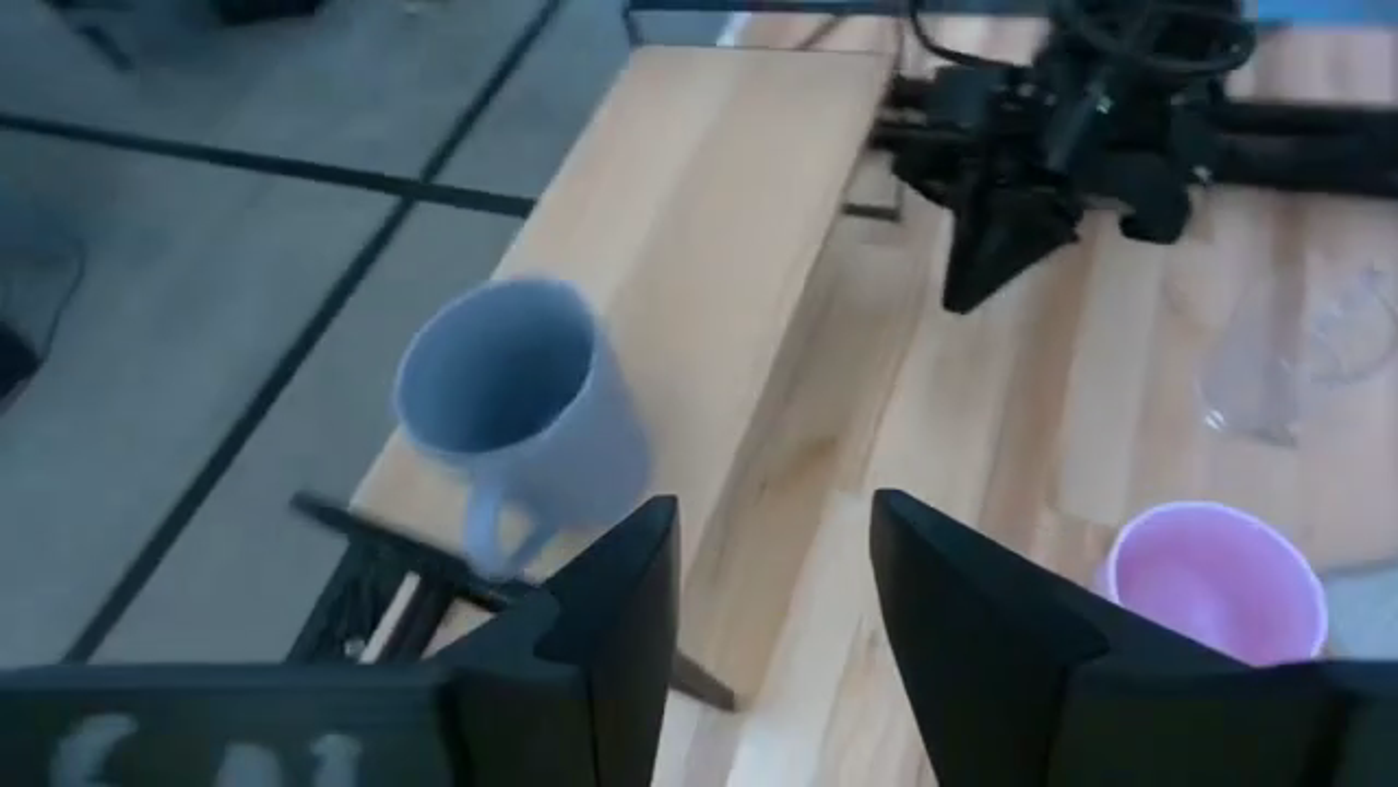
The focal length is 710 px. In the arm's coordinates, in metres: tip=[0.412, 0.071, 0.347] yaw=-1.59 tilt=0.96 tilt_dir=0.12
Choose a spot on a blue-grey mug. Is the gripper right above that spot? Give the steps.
Blue-grey mug: at (512, 394)
Going straight down, the gripper lands at: (846, 784)
Offset right in the image ≈ -0.135 m
Offset up in the image ≈ 0.147 m
Image right, in the arm's axes = (cos(yaw), sin(yaw)) = (cos(-1.59), sin(-1.59)) = (-0.019, -1.000)
Image up, in the arm's axes = (-sin(yaw), cos(yaw)) = (1.000, -0.019)
Move = offset right × image right + offset up × image up = -0.135 × (-0.019, -1.000) + 0.147 × (1.000, -0.019) = (0.150, 0.132) m
Target = tip + move = (0.412, 0.071) + (0.150, 0.132) = (0.562, 0.203) m
Length of the move = √(0.150² + 0.132²) = 0.200 m
Lined up (within 0.02 m)? 0.200 ≥ 0.02, so no
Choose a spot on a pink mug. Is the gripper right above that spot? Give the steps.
Pink mug: at (1206, 571)
Going straight down, the gripper lands at: (846, 784)
Offset right in the image ≈ 0.200 m
Offset up in the image ≈ 0.089 m
Image right, in the arm's axes = (cos(yaw), sin(yaw)) = (cos(-1.59), sin(-1.59)) = (-0.019, -1.000)
Image up, in the arm's axes = (-sin(yaw), cos(yaw)) = (1.000, -0.019)
Move = offset right × image right + offset up × image up = 0.200 × (-0.019, -1.000) + 0.089 × (1.000, -0.019) = (0.085, -0.202) m
Target = tip + move = (0.412, 0.071) + (0.085, -0.202) = (0.497, -0.131) m
Length of the move = √(0.085² + (-0.202)²) = 0.219 m
Lined up (within 0.02 m)? 0.219 ≥ 0.02, so no
